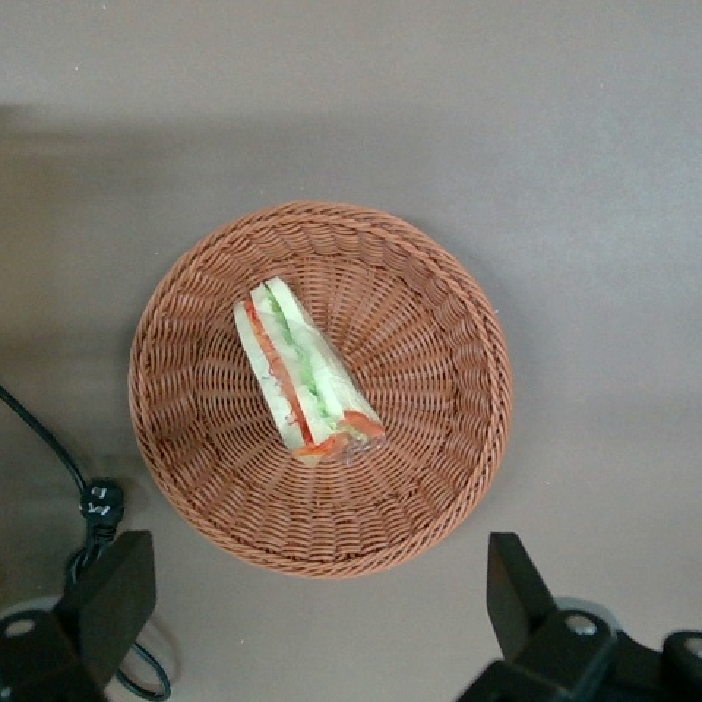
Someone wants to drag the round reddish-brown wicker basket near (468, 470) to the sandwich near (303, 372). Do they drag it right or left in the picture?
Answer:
Left.
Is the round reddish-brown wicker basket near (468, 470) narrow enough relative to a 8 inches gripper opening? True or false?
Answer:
False.
